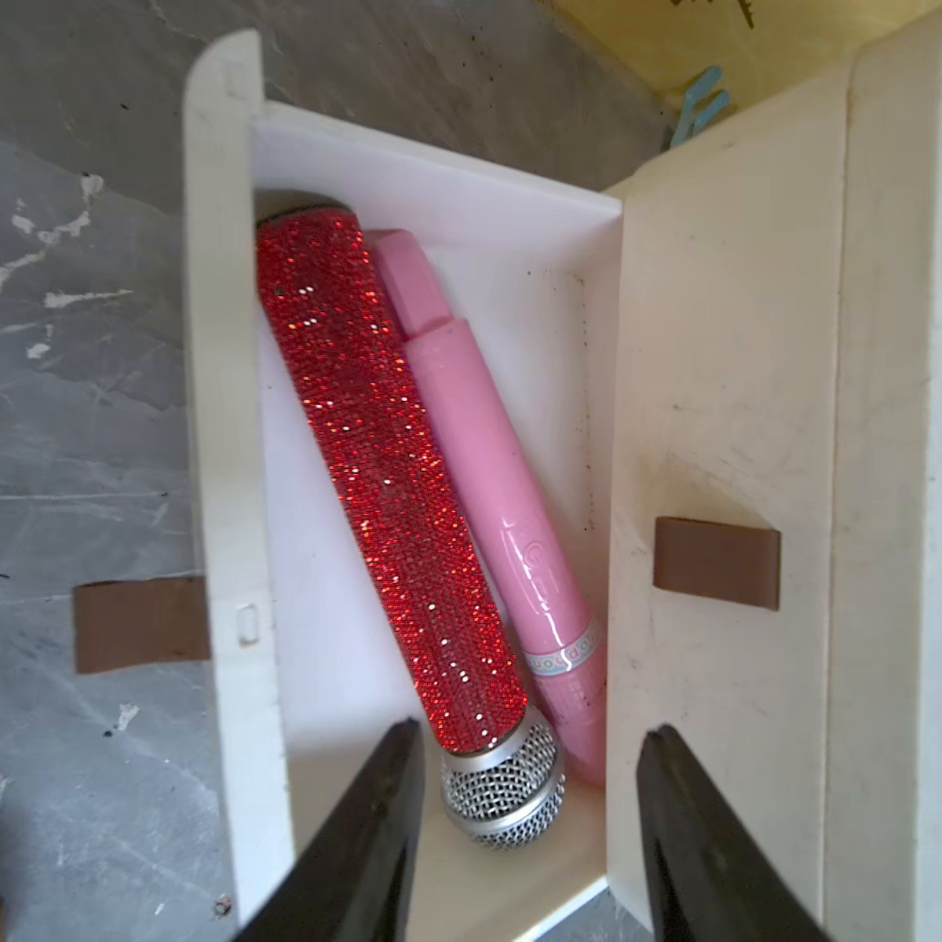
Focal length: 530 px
The width of the microphone at pixel 323,299 is 3.6 centimeters.
Taking its longest dimension, the microphone at pixel 323,299 measures about 22.1 centimeters.
